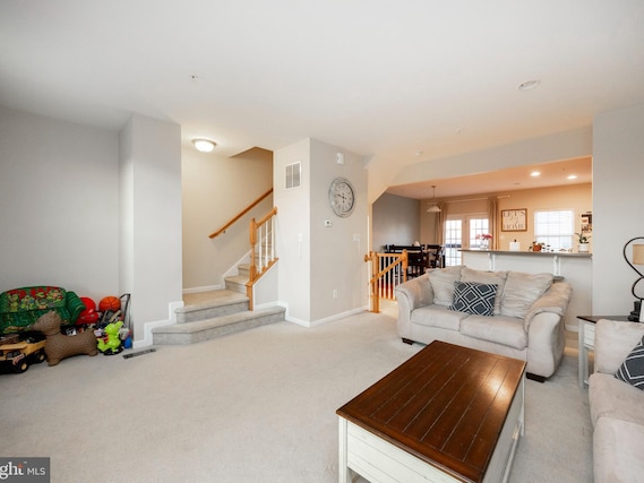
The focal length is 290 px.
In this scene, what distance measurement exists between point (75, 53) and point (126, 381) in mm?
2723

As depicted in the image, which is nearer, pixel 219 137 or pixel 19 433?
pixel 19 433

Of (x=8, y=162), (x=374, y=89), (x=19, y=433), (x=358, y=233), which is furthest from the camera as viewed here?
(x=358, y=233)

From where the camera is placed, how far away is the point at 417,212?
1036 cm

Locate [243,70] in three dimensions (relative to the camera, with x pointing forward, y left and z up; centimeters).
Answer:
(248, 65, 145)

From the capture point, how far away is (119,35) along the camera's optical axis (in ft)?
6.85

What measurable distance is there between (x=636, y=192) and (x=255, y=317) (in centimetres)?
480

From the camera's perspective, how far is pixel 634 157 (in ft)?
9.87

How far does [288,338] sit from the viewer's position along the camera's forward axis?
3.71 metres

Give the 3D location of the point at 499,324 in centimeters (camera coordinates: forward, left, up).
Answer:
(278, -177, -82)

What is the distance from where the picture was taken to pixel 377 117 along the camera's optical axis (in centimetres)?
337

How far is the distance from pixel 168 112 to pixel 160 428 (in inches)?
122

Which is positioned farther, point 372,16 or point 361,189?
point 361,189

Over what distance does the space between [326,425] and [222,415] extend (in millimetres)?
761

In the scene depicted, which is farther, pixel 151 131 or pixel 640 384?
pixel 151 131

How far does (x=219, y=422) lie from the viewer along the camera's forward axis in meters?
2.03

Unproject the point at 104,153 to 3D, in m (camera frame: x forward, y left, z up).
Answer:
(3.97, 2.87, 1.17)

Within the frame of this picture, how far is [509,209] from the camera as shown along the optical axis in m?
8.19

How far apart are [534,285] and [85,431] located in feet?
13.4

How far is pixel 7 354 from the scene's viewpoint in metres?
2.82

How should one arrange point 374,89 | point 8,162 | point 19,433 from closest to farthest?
point 19,433
point 374,89
point 8,162

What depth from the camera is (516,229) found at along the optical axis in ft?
26.3

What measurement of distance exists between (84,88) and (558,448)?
4748 mm
